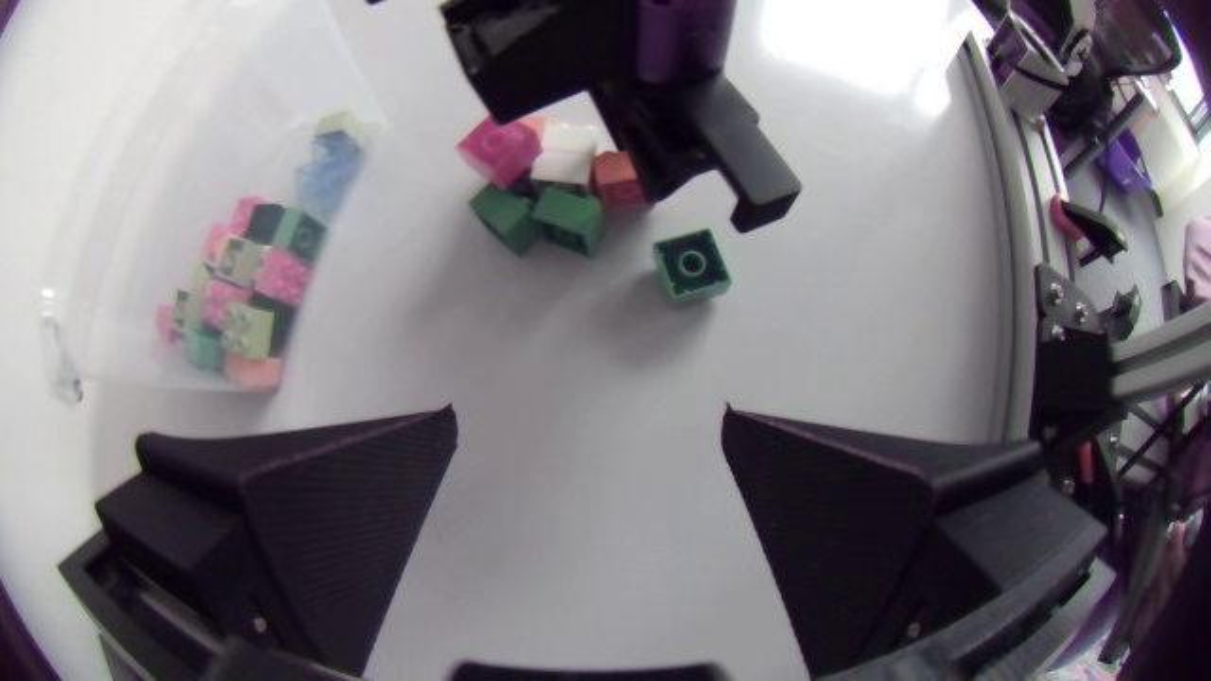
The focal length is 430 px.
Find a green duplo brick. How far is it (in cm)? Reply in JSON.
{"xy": [502, 209], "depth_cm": 21.8}
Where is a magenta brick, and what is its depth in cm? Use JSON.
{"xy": [502, 148], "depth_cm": 20.5}
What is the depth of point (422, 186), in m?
0.268
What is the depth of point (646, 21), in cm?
11.2
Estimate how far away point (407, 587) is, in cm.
19.7
